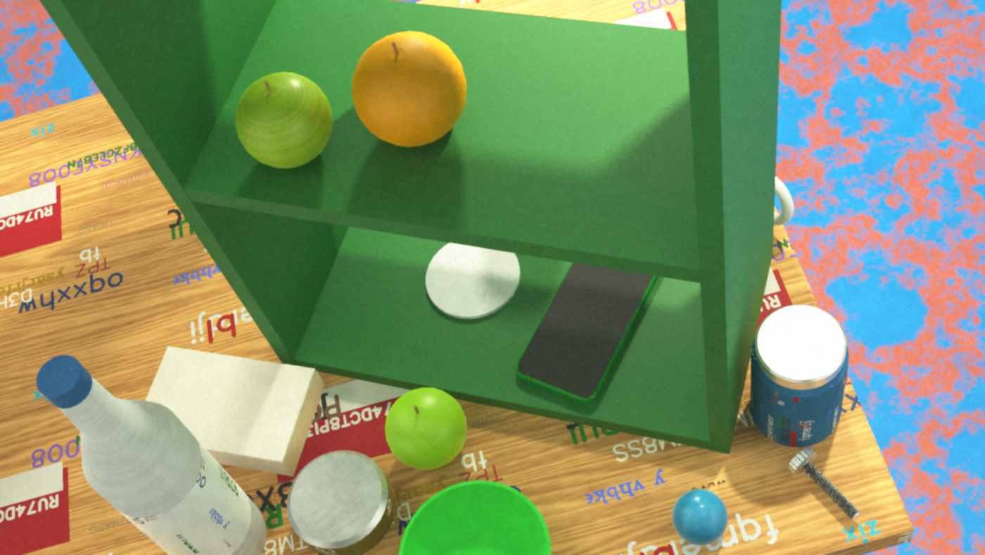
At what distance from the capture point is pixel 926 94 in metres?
2.233

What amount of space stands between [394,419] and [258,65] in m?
0.301

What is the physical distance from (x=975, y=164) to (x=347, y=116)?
61.24 inches

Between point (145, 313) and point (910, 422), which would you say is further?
point (910, 422)

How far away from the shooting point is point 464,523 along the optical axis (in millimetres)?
1010

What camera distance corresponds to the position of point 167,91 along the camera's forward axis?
0.852m

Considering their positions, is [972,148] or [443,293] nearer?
[443,293]

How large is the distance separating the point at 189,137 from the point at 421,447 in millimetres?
307

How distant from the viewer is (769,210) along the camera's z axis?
1.000 metres

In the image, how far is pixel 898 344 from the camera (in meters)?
1.988

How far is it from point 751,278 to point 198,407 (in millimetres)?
486

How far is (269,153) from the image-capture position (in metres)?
0.845

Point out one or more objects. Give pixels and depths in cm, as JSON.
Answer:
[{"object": "phone", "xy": [584, 330], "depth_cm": 106.4}, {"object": "ball", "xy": [700, 517], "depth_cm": 94.3}]

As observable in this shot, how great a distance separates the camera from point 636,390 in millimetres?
1035

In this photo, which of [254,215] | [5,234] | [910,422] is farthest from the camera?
[910,422]

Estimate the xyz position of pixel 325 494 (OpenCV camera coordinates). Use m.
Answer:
(-0.136, 0.177, 1.013)

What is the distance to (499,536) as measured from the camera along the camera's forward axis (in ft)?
3.286

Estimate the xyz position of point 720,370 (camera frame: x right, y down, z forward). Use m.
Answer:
(0.163, 0.066, 0.888)
